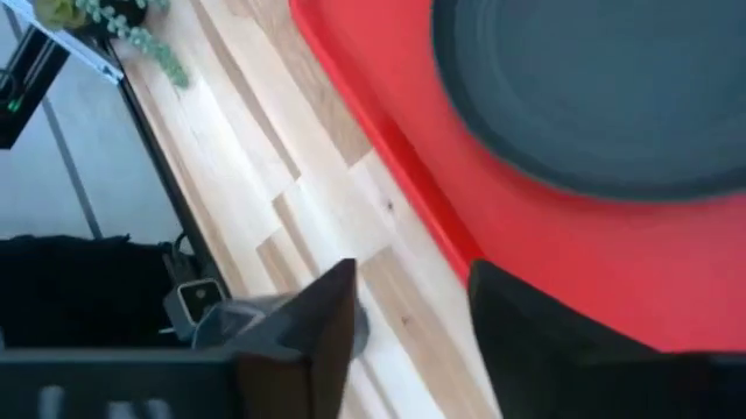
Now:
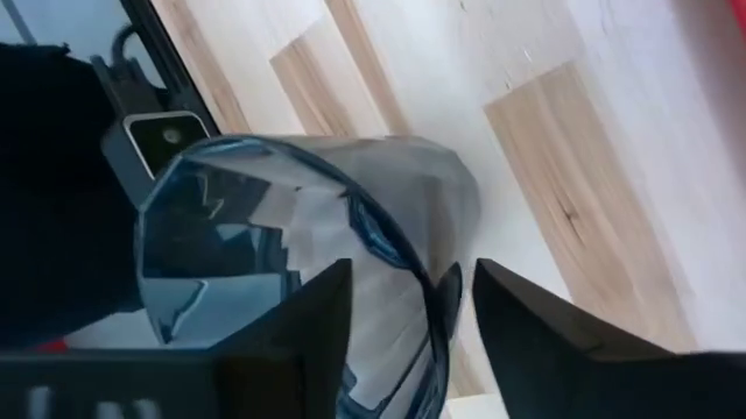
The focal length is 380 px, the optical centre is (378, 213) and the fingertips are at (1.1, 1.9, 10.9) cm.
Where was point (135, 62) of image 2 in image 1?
[184, 253]
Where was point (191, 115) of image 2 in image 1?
[213, 281]
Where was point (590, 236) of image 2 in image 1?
[416, 333]
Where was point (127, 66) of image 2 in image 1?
[180, 256]
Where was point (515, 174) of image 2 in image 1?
[376, 301]
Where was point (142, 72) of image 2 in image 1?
[188, 258]
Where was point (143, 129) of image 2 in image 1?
[187, 291]
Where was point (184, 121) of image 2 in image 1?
[208, 285]
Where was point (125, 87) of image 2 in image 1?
[178, 268]
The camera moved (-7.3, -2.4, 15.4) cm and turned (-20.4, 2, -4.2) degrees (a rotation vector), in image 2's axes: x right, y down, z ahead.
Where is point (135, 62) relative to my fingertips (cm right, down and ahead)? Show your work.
Same point in image 1: (184, 253)
Lens distortion: small, but there's too little parallax to triangulate reliably
Depth ~ 21.0 cm
Right of the camera ~ -13.6 cm
Down from the camera ~ -8.5 cm
Offset = (right, down, depth) - fingertips = (-13.6, -8.5, 21.0) - (1.1, 1.9, 10.9) = (-14.7, -10.4, 10.1) cm
Between the fingers? no
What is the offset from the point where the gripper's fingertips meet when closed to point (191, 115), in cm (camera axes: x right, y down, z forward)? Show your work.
Same point in image 1: (213, 281)
Lens distortion: small, but there's too little parallax to triangulate reliably
Depth ~ 21.0 cm
Right of the camera ~ -10.5 cm
Down from the camera ~ -5.4 cm
Offset = (right, down, depth) - fingertips = (-10.5, -5.4, 21.0) - (1.1, 1.9, 10.9) = (-11.6, -7.3, 10.1) cm
Between the fingers? no
